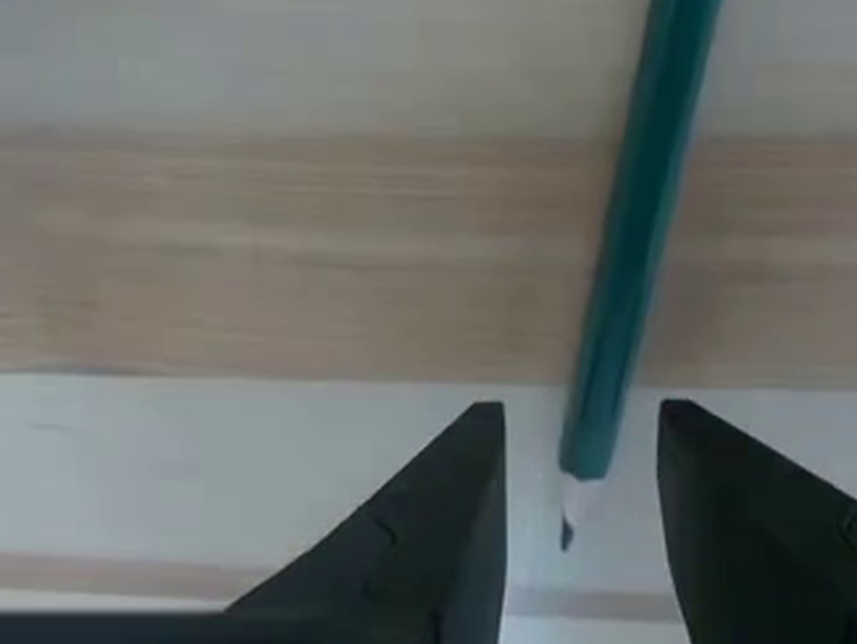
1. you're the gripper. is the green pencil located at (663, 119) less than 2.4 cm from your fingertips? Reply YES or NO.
NO.
